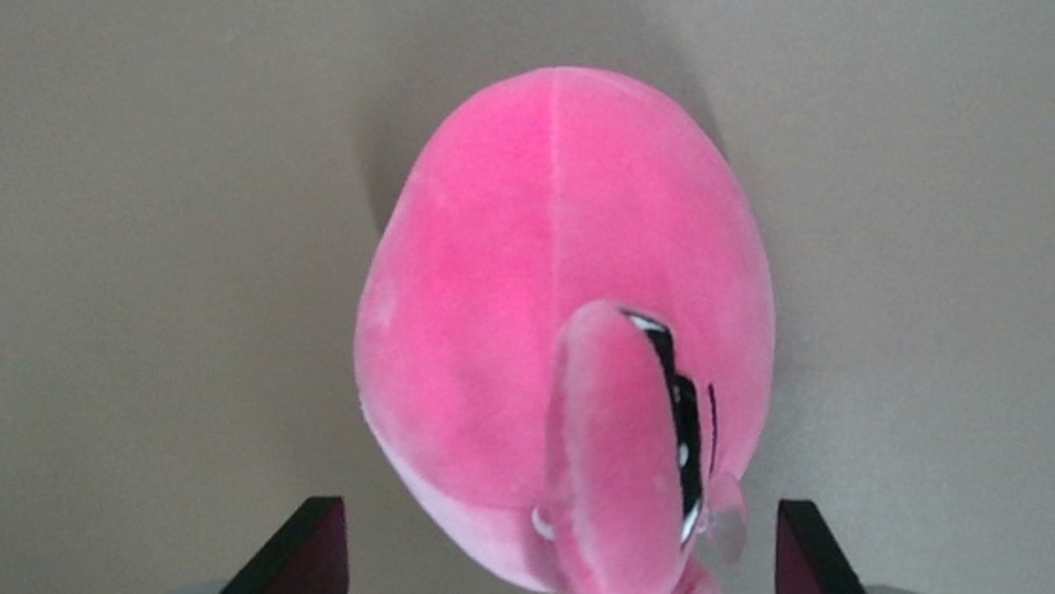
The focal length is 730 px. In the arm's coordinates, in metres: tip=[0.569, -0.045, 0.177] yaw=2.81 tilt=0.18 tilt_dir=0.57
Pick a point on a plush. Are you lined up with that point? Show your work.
Plush: at (530, 214)
Going straight down, the gripper lands at: (626, 324)
Offset right in the picture ≈ -0.014 m
Offset up in the picture ≈ 0.068 m
Picture right, in the arm's axes = (cos(yaw), sin(yaw)) = (cos(2.81), sin(2.81)) = (-0.946, 0.326)
Picture up, in the arm's axes = (-sin(yaw), cos(yaw)) = (-0.326, -0.946)
Move = offset right × picture right + offset up × picture up = -0.014 × (-0.946, 0.326) + 0.068 × (-0.326, -0.946) = (-0.009, -0.069) m
Goal = tip + move = (0.569, -0.045) + (-0.009, -0.069) = (0.560, -0.114) m
Length of the move = √((-0.009)² + (-0.069)²) = 0.070 m
Lined up (within 0.02 m)? 0.070 ≥ 0.02, so no
